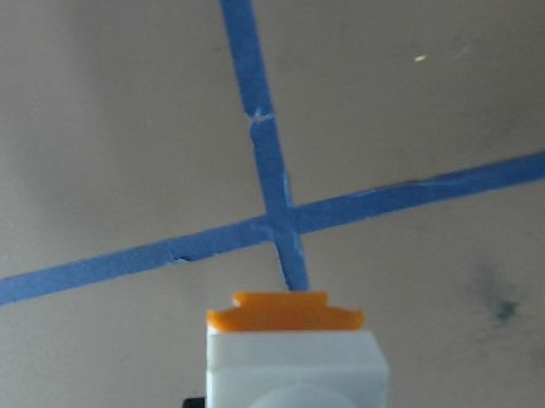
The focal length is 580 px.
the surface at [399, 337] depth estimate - 0.233 m
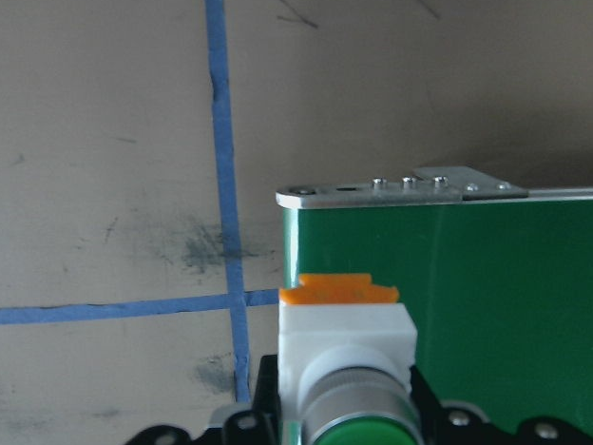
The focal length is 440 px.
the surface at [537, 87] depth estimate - 0.256 m
